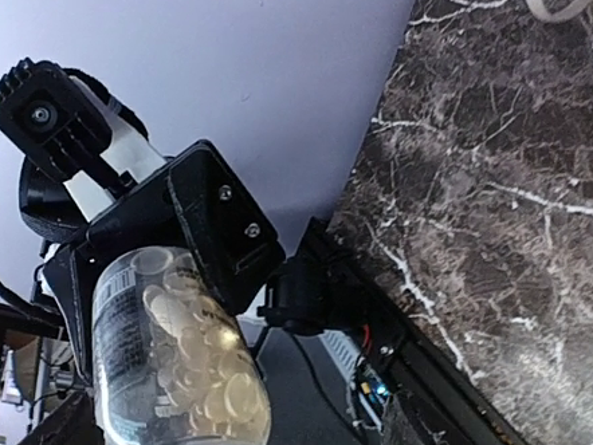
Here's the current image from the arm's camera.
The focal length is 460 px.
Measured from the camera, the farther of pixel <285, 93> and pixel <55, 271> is pixel <285, 93>.
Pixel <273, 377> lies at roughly 774 millimetres from the camera.
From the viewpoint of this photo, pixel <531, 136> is 424 millimetres away.
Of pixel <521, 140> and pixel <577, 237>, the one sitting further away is pixel <521, 140>.
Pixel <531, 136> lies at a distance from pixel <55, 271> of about 436 millimetres.
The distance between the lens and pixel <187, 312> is 131 millimetres.
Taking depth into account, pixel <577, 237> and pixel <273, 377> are 564 millimetres apart.
